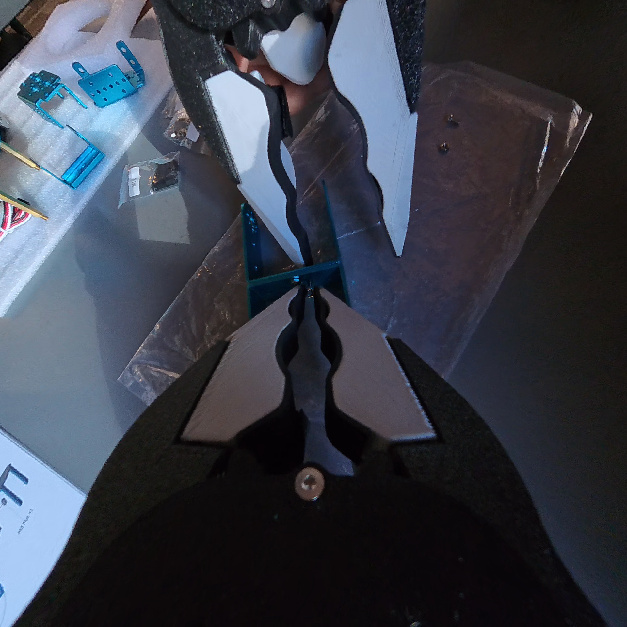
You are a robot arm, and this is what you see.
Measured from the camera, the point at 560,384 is 127 mm away.
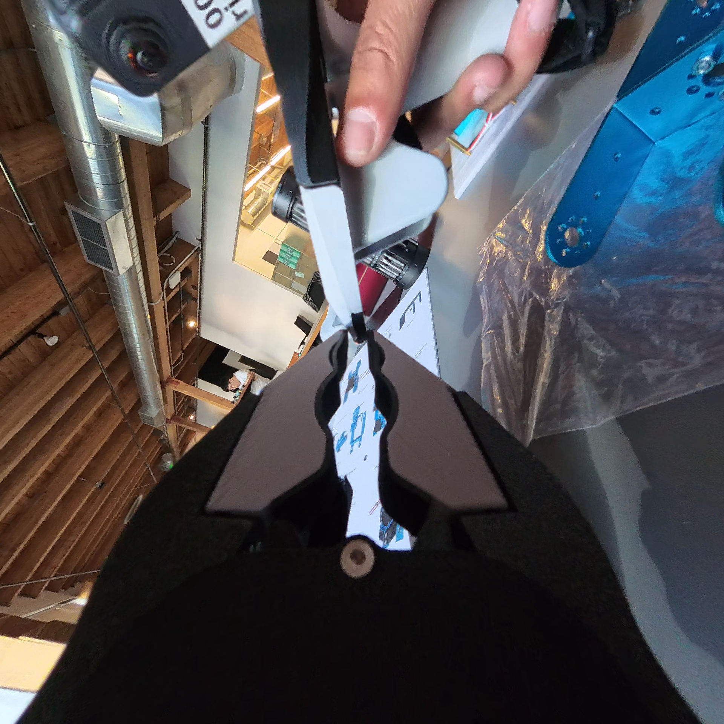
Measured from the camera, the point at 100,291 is 4149 mm away.
